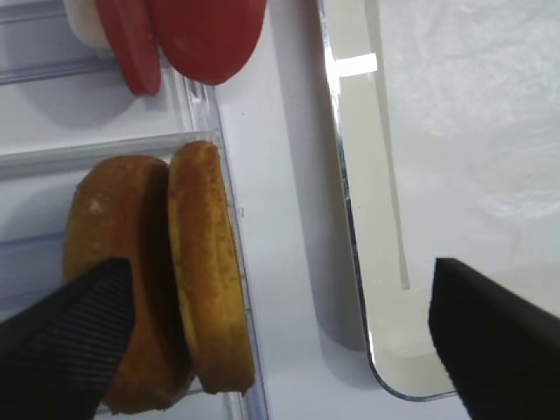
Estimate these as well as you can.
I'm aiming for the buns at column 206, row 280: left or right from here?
left
